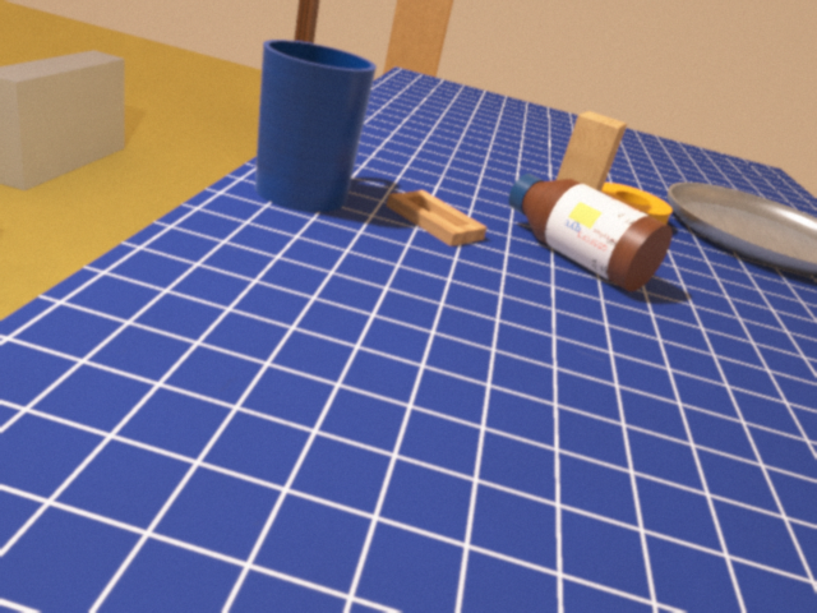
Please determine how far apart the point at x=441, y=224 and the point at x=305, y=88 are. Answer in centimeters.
12.8 centimetres.
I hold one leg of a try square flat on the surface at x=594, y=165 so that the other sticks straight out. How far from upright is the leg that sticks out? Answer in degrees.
90°.
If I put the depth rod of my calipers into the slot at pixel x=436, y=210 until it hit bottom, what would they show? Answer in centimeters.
0.7 centimetres.
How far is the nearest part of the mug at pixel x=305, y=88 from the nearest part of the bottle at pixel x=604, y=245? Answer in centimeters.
12.2 centimetres.
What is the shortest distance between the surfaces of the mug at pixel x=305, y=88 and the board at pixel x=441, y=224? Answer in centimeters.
3.0 centimetres.
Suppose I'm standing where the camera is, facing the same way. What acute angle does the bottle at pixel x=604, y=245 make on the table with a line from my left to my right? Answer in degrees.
49°.
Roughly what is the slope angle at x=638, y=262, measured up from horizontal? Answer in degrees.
89°.
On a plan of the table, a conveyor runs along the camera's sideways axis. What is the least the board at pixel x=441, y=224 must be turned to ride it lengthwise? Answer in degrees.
47°.
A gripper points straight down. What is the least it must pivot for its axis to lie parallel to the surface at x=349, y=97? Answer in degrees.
2°.
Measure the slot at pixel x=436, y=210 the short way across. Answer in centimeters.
1.8 centimetres.
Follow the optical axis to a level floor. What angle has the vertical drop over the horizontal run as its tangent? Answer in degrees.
29°.
